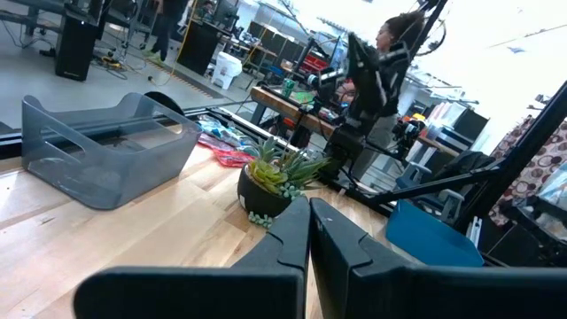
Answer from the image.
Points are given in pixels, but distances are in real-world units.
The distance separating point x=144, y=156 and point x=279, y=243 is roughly three hundred four millimetres.
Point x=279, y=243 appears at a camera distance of sixty-nine millimetres.
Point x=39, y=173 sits three hundred twenty-one millimetres from the camera.
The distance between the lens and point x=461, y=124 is four thousand ten millimetres.
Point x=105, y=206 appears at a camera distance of three hundred twenty-five millimetres.
